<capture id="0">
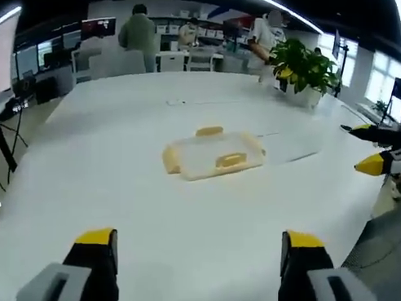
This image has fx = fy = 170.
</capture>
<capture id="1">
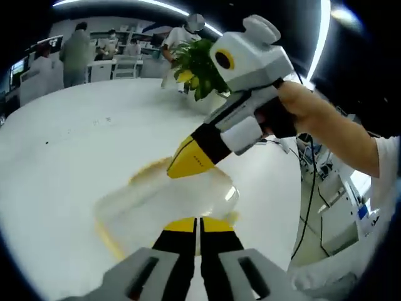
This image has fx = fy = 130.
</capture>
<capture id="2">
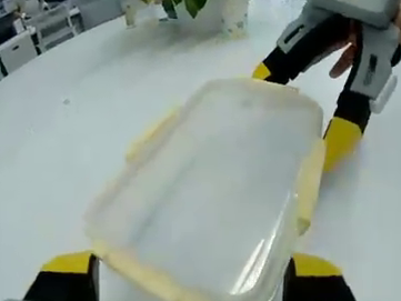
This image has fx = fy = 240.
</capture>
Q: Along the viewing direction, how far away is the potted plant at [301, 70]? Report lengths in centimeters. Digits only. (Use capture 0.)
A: 60.0
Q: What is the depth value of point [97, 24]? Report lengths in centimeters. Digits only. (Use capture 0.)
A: 198.1
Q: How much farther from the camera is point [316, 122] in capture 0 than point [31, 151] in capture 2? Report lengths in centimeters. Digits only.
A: 30.5
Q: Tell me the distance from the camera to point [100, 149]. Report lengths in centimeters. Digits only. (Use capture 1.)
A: 23.2
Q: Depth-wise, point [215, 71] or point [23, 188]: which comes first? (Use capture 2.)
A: point [23, 188]
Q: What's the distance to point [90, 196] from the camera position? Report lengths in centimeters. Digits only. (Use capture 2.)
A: 21.2
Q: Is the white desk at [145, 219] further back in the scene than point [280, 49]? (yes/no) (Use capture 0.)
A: no
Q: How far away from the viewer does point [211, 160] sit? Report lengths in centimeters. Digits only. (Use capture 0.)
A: 31.9
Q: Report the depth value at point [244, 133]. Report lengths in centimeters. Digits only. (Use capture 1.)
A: 9.7
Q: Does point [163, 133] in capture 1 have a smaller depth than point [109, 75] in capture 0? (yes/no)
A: yes
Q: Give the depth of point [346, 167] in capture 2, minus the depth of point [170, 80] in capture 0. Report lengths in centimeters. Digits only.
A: -62.5
